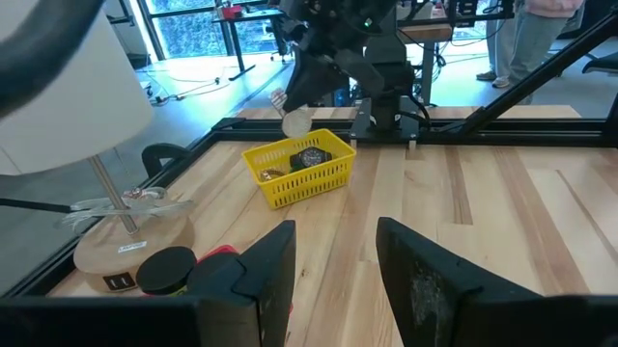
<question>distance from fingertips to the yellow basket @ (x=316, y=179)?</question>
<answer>345 millimeters</answer>
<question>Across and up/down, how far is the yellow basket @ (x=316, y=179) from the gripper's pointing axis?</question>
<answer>left 4 millimeters, down 104 millimeters</answer>
